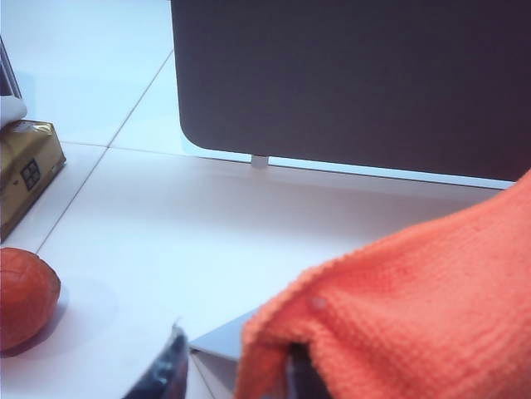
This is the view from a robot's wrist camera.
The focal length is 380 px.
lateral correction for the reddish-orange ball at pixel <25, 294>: left by 16.3 centimeters
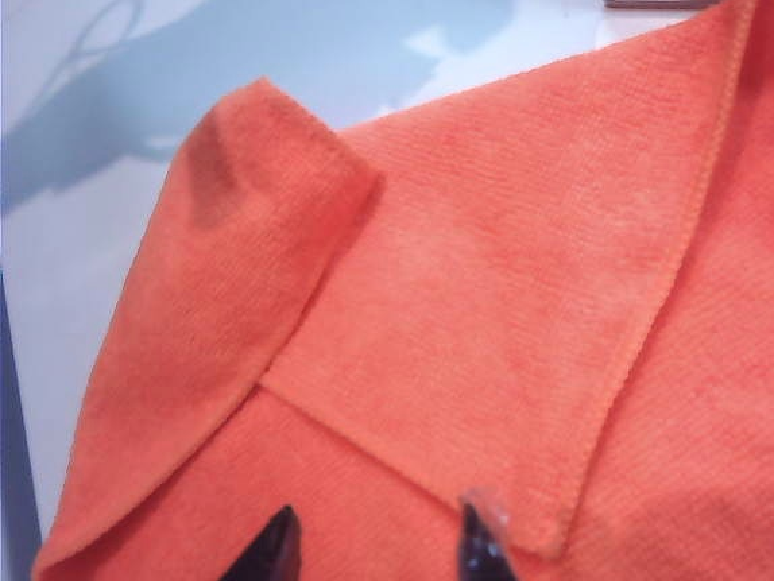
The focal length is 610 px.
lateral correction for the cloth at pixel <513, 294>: right by 2.8 centimeters
